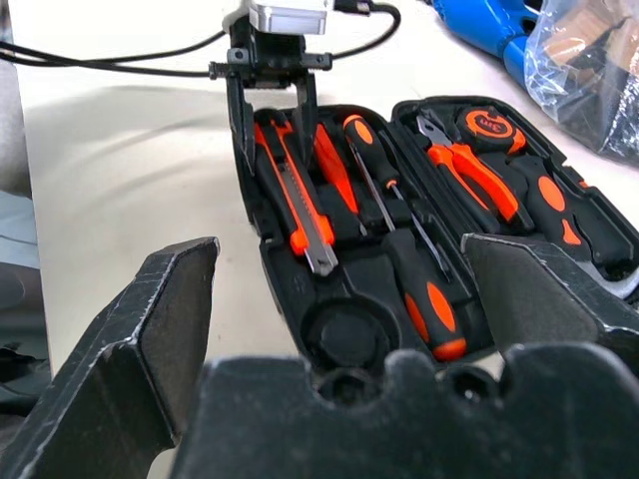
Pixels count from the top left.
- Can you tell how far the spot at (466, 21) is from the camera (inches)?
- 20.0 inches
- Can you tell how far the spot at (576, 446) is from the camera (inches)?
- 1.6 inches
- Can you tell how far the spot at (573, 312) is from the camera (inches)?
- 2.4 inches
